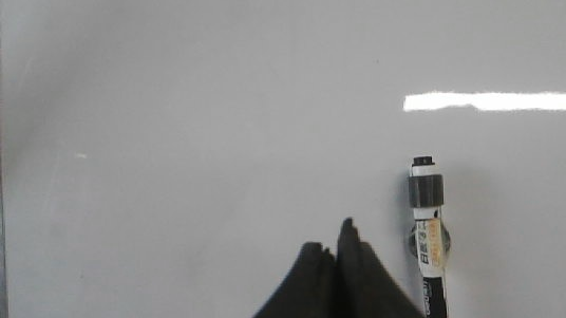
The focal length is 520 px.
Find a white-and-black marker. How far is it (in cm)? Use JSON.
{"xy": [430, 239], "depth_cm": 34.7}
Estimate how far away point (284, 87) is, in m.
0.380
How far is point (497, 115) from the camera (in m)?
0.368
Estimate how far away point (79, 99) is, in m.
0.391
